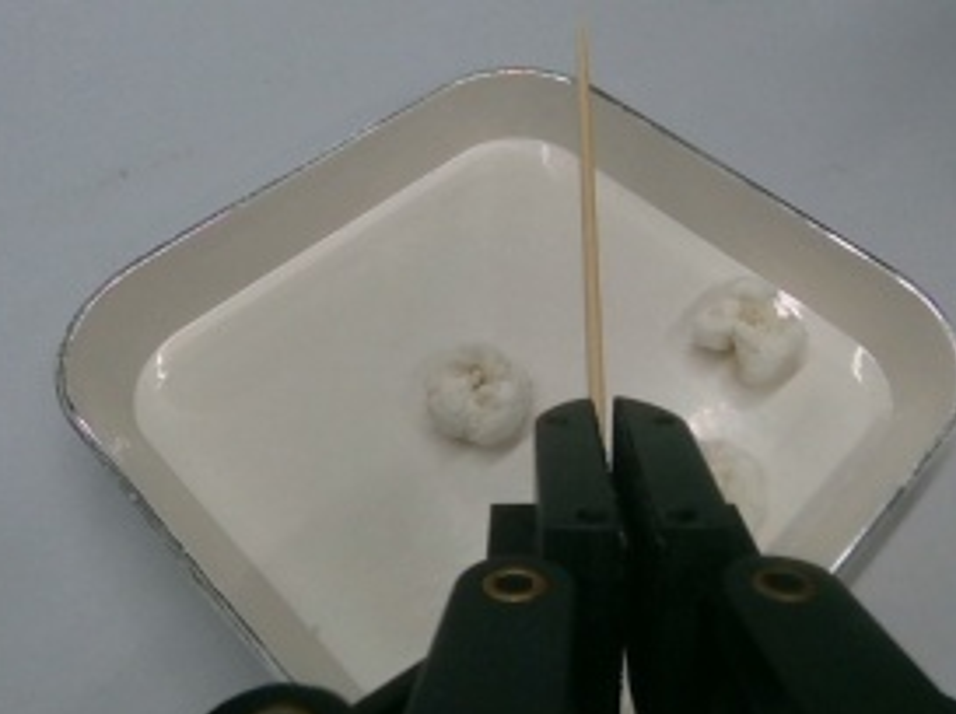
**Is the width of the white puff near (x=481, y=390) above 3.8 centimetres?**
No

